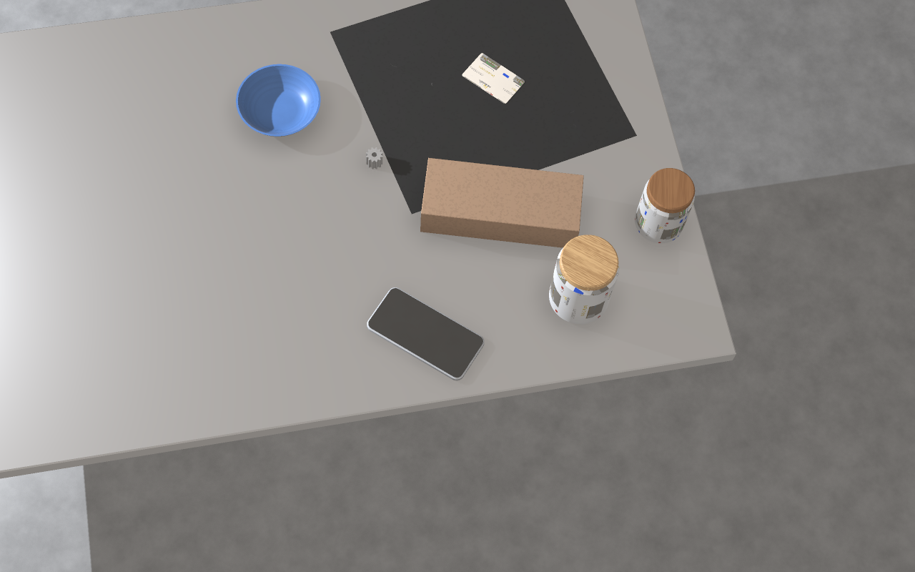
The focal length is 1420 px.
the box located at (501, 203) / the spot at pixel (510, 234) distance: 0.05 meters
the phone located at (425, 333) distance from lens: 2.04 meters
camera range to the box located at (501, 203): 2.07 meters
